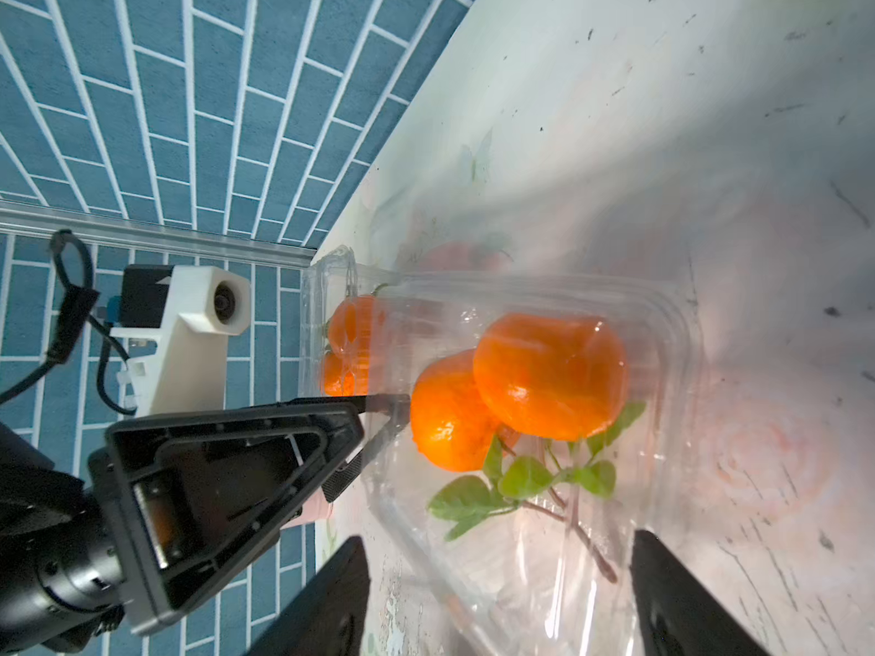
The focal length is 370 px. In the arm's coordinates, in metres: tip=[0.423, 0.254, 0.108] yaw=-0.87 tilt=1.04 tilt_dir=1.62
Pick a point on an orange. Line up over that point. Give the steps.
Orange: at (454, 422)
Where the gripper would land: (681, 486)
Gap right in the picture ≈ -0.070 m
Gap up in the picture ≈ 0.020 m
Picture right, in the arm's axes = (cos(yaw), sin(yaw)) = (cos(-0.87), sin(-0.87)) = (0.645, -0.764)
Picture up, in the arm's axes = (-sin(yaw), cos(yaw)) = (0.764, 0.645)
Move = gap right · picture right + gap up · picture up = -0.070 · (0.645, -0.764) + 0.020 · (0.764, 0.645) = (-0.030, 0.066) m
Goal = tip + move = (0.423, 0.254) + (-0.030, 0.066) = (0.393, 0.320) m
Length of the move = √((-0.030)² + 0.066²) = 0.072 m
Lined up already (within 0.02 m)? 0.072 ≥ 0.02, so no
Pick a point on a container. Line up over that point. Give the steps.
Container: at (527, 592)
Where the gripper would land: (681, 486)
Gap right in the picture ≈ -0.090 m
Gap up in the picture ≈ -0.076 m
Picture right, in the arm's axes = (cos(yaw), sin(yaw)) = (cos(-0.87), sin(-0.87)) = (0.645, -0.764)
Picture up, in the arm's axes = (-sin(yaw), cos(yaw)) = (0.764, 0.645)
Move = gap right · picture right + gap up · picture up = -0.090 · (0.645, -0.764) + (-0.076) · (0.764, 0.645) = (-0.116, 0.020) m
Goal = tip + move = (0.423, 0.254) + (-0.116, 0.020) = (0.307, 0.274) m
Length of the move = √((-0.116)² + 0.020²) = 0.118 m
Lined up already (within 0.02 m)? 0.118 ≥ 0.02, so no
